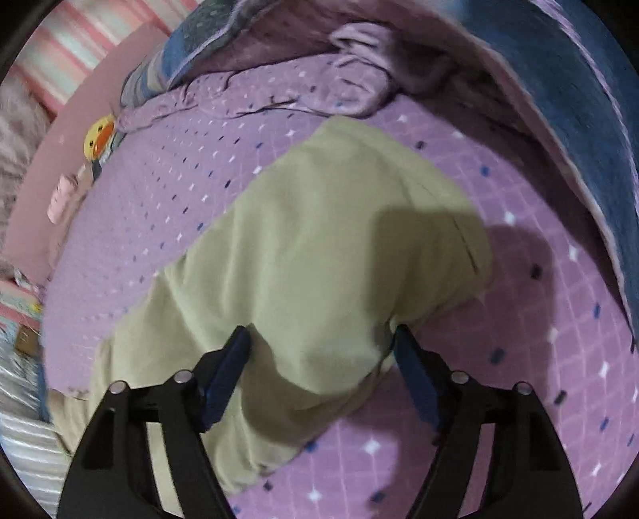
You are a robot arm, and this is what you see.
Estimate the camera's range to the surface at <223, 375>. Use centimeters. 7.8
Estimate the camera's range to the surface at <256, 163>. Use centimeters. 24.3
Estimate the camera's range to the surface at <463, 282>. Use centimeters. 11.7
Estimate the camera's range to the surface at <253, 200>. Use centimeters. 14.9
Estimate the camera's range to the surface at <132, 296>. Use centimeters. 25.6
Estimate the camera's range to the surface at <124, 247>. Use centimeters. 31.9
